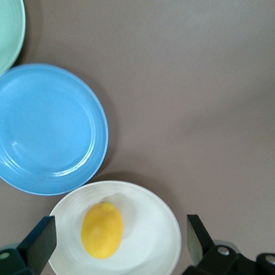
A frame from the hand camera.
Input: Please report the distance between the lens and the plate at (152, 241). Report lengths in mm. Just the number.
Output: 370
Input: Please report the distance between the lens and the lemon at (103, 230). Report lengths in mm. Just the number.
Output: 311
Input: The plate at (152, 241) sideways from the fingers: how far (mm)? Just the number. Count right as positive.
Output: 39
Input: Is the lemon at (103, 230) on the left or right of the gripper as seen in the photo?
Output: left
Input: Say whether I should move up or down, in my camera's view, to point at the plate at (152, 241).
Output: down
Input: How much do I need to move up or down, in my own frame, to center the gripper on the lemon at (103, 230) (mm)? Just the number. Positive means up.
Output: -87
